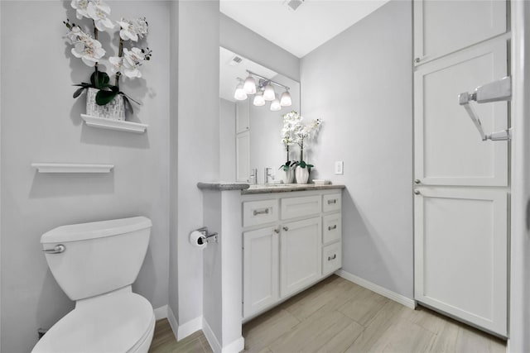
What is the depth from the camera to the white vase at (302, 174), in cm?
219.1
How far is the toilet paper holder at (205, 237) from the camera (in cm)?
119.8
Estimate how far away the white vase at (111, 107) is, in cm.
119.7
